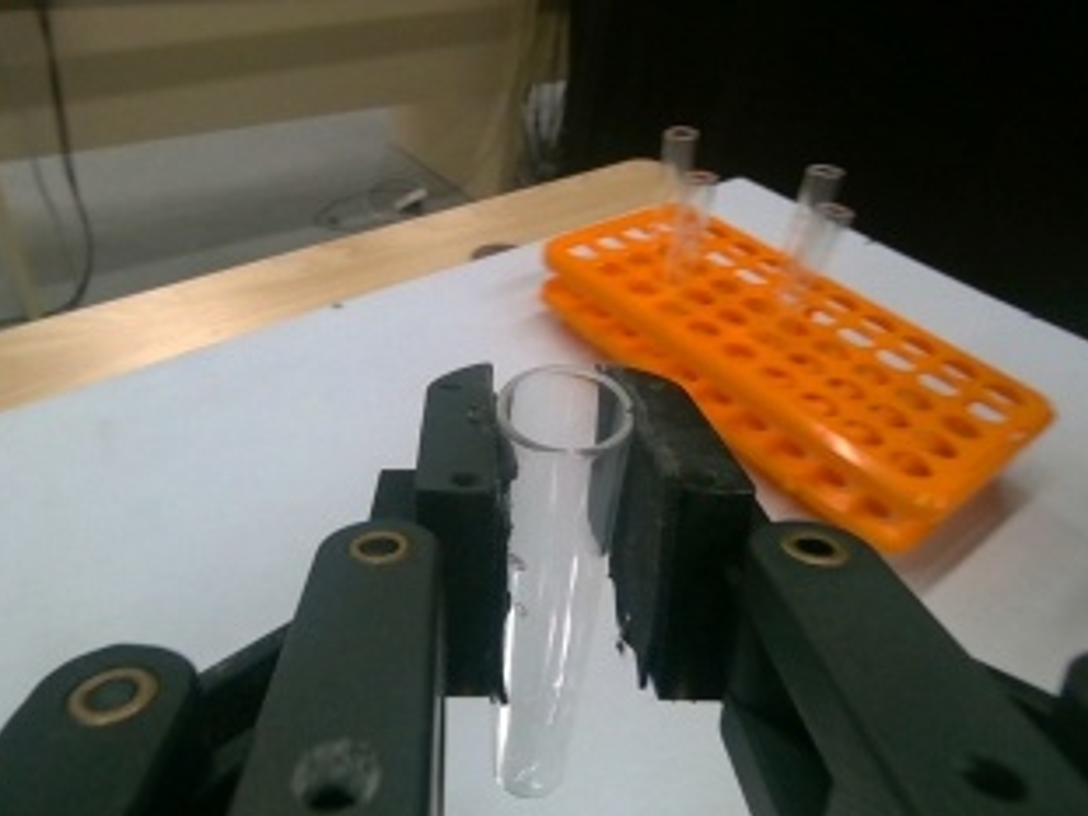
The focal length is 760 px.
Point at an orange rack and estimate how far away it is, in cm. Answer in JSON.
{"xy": [862, 411], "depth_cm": 33.8}
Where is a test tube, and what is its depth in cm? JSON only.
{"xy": [561, 404], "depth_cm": 10.5}
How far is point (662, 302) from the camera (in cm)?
39.3
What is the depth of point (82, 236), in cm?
153.5
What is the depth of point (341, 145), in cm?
225.3
